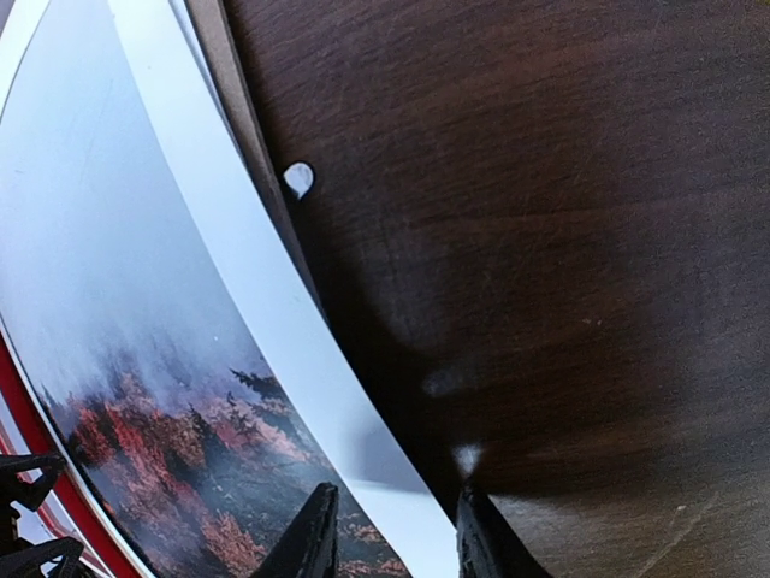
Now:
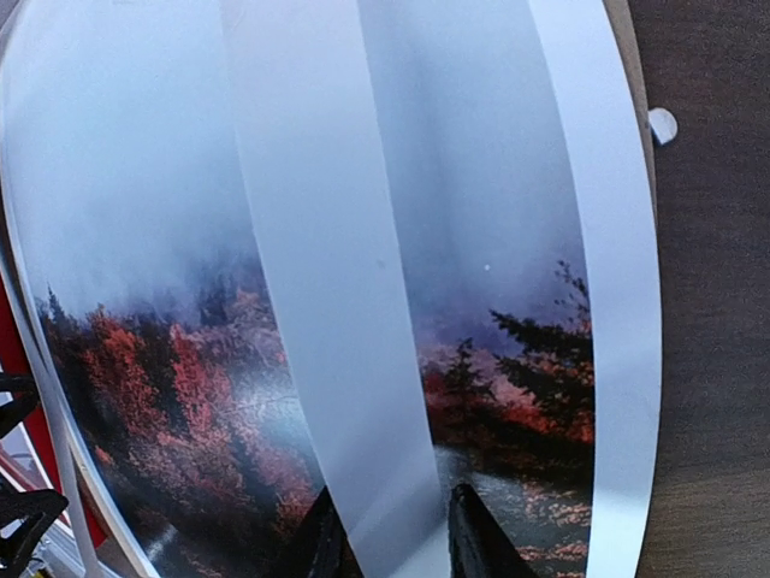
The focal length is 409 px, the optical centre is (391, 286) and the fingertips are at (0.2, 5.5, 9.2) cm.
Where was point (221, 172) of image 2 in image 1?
[91, 290]
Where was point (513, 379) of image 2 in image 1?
[266, 421]
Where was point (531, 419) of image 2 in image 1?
[292, 452]
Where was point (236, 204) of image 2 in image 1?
[104, 313]
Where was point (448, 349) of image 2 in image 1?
[223, 401]
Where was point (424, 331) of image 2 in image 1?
[206, 389]
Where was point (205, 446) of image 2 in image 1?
[151, 487]
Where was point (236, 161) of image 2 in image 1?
[94, 282]
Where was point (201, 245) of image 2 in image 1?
[99, 344]
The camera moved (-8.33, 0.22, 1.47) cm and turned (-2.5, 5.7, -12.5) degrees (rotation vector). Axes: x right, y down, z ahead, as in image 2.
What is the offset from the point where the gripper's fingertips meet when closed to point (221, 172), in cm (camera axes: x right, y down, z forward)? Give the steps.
In image 1: (91, 290)
Lens distortion: too large to triangulate
Depth ~ 10.8 cm
Right of the camera ~ -4.9 cm
Down from the camera ~ -3.3 cm
Offset = (right, down, depth) - fingertips = (-4.9, -3.3, 10.8) - (0.2, 5.5, 9.2) = (-5.1, -8.8, 1.6) cm
Would closing now pinch that exact spot? no
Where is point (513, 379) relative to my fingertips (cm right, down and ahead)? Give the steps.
In image 1: (266, 421)
Lens distortion: small
Corrected for the turn = (266, 421) rotated by (2.5, -5.7, 12.5) degrees = (197, 371)
Disparity in x = 197 - 513 = -316 px
Pixels from centre = 197 - 391 = -194 px
Depth = (focal length * move right - pixels from centre * move ahead) / disparity = (409 * (-8.33) - (-194) * 1.47) / (-316) = (-3406.97 - (-285.18)) / (-316) = -3121.79 / (-316) = 9.9 cm
Right of the camera ~ 3.1 cm
Down from the camera ~ 2.4 cm
Offset = (right, down, depth) - fingertips = (3.1, 2.4, 9.9) - (0.2, 5.5, 9.2) = (2.9, -3.1, 0.7) cm
Would closing now pinch that exact spot? no
